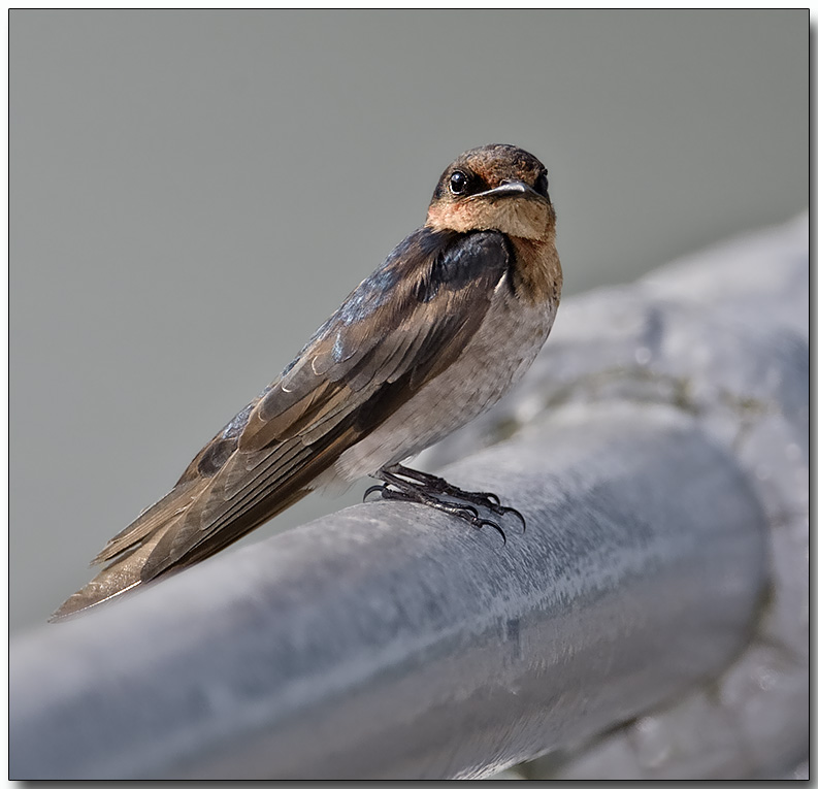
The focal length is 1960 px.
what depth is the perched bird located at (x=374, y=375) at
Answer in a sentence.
The perched bird located at (x=374, y=375) has a depth from the camera of 35.2 cm.
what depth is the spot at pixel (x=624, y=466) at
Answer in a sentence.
The spot at pixel (x=624, y=466) has a depth from the camera of 29.8 cm.
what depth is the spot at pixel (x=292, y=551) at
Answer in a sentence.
The spot at pixel (x=292, y=551) has a depth from the camera of 24.8 cm.
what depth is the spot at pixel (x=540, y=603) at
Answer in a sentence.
The spot at pixel (x=540, y=603) has a depth from the camera of 27.1 cm.
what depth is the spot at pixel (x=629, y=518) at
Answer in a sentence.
The spot at pixel (x=629, y=518) has a depth from the camera of 28.8 cm.
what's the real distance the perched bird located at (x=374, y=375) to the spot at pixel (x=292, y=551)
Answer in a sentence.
Measured in 3D, the distance from the perched bird located at (x=374, y=375) to the spot at pixel (x=292, y=551) is 10.7 cm.
